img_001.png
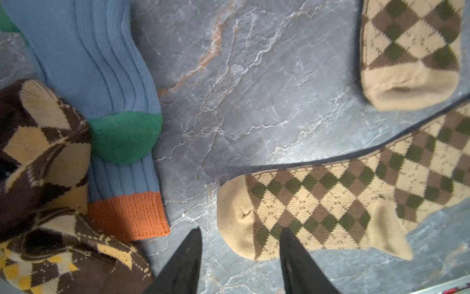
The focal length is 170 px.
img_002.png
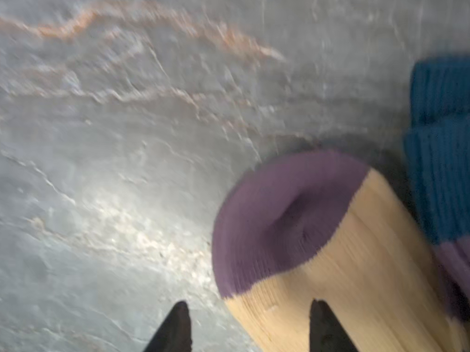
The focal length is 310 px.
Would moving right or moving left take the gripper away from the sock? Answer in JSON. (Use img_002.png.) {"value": "left"}
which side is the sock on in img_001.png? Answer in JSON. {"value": "right"}
